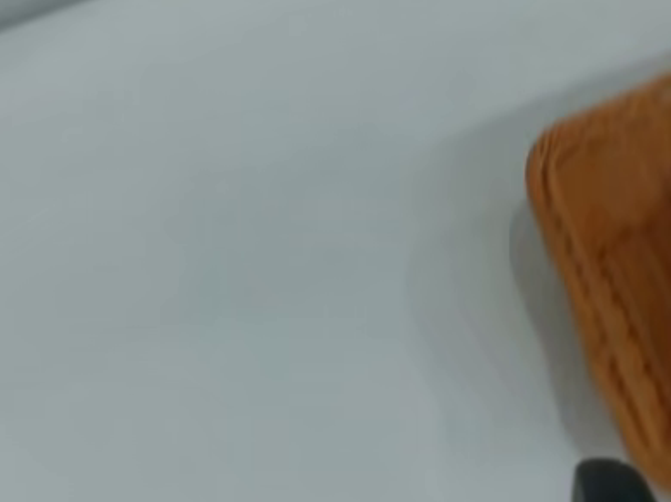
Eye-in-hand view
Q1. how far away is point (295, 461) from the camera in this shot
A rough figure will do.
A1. About 55 cm

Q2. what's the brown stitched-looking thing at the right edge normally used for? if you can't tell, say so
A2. Can't tell, too cropped and blurry

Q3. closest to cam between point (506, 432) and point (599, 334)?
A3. Point (599, 334)

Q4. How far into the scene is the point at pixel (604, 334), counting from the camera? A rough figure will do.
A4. About 46 cm

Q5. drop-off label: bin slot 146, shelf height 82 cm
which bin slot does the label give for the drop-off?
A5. The label gives bin slot 146.

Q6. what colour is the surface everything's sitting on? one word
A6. White

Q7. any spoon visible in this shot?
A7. No, there's no spoon in view.

